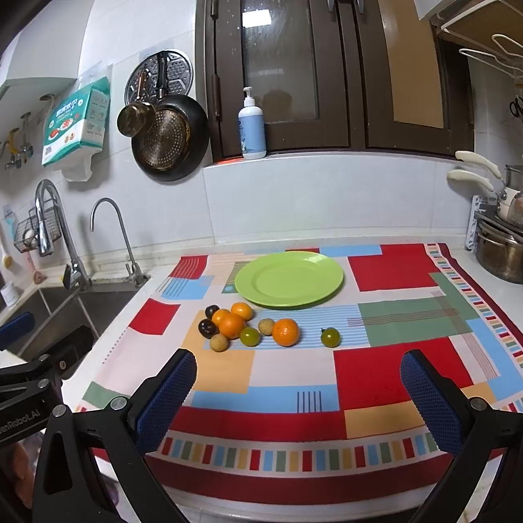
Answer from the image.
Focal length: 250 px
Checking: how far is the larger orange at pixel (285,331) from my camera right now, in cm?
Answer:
34.0
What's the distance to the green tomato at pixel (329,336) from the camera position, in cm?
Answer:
34.0
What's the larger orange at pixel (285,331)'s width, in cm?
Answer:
3.8
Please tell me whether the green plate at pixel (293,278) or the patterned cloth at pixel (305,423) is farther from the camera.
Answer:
green plate
